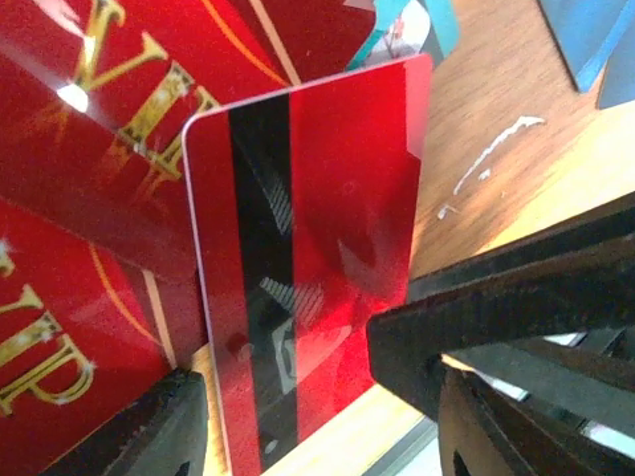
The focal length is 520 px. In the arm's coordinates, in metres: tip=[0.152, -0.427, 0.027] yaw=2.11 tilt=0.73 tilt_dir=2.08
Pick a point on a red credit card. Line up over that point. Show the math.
Red credit card: pixel (304, 173)
Spot straight below the gripper: (282, 362)
Error right in the image ≈ 0.004 m
Error up in the image ≈ 0.040 m
Image right, in the arm's axes = (cos(yaw), sin(yaw)) = (cos(2.11), sin(2.11)) = (-0.513, 0.858)
Image up, in the arm's axes = (-sin(yaw), cos(yaw)) = (-0.858, -0.513)
Move = error right × image right + error up × image up = 0.004 × (-0.513, 0.858) + 0.040 × (-0.858, -0.513) = (-0.036, -0.017) m
New position = tip + move = (0.152, -0.427) + (-0.036, -0.017) = (0.116, -0.444) m
Length of the move = √((-0.036)² + (-0.017)²) = 0.040 m
Already lined up (within 0.02 m)? 0.040 ≥ 0.02, so no
